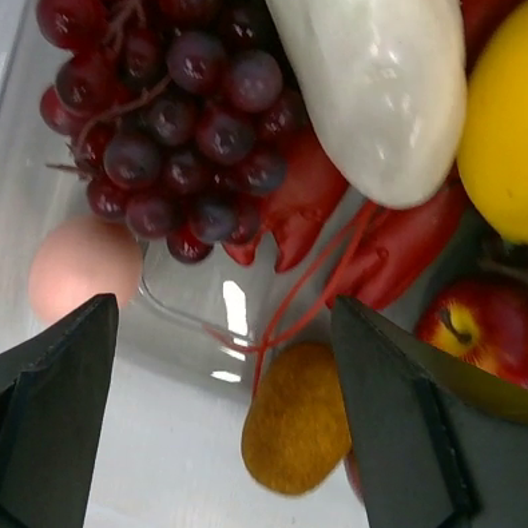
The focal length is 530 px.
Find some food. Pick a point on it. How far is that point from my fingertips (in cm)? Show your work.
Where the fingertips would meet: pixel (222, 308), depth ≈ 14.9 cm
Food: pixel (296, 437), depth ≈ 21.5 cm
Ahead = object depth - fingertip depth = 21.5 - 14.9 = 6.6 cm
Right of the fingertips ≈ 3.0 cm
Down from the fingertips ≈ 6.2 cm
Total distance = sqrt(ahead^2 + right^2 + down^2) = sqrt(6.6^2 + 3.0^2 + 6.2^2) = 9.5 cm
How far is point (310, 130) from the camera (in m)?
0.210
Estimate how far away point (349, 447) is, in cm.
22.2
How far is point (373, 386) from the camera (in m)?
0.107
